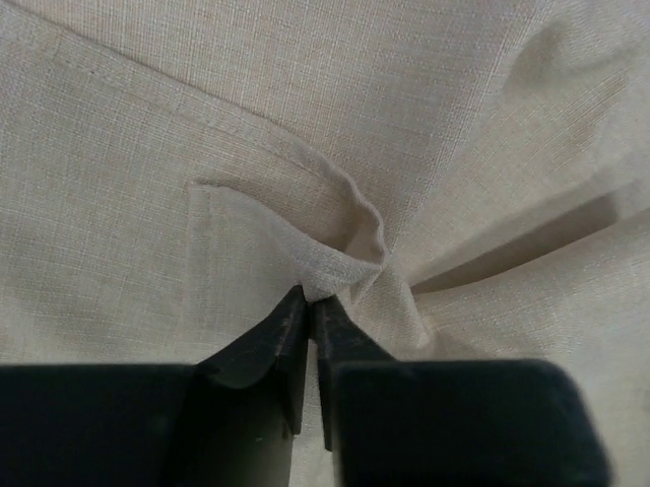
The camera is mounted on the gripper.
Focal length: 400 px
Looking through the camera, the spot at (535, 319) is about 16.1cm away.
Between the spot at (77, 115) and the spot at (632, 193), the one that lies farther from the camera is the spot at (632, 193).
Taking the spot at (137, 26) as the reference, the spot at (153, 343) is farther away by 4.5cm.
